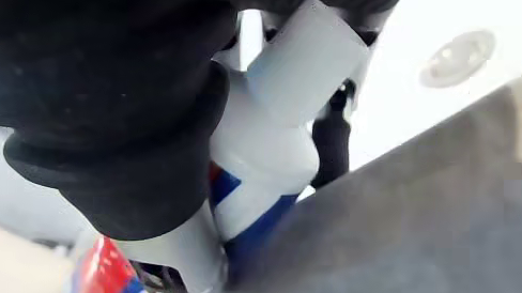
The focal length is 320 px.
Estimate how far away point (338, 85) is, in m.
0.082
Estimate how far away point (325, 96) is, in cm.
8.3
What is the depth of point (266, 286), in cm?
9.3
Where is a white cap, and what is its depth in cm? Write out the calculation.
Position in the image: (315, 51)
Endpoints: (275, 38), (333, 92)
Span in pixels = √((333 - 275)² + (92 - 38)²) = 79 px
Physical span ≈ 2.0 cm
Depth = focal length · physical span / span in pixels = 320 · 2.0 / 79 = 8.1 cm
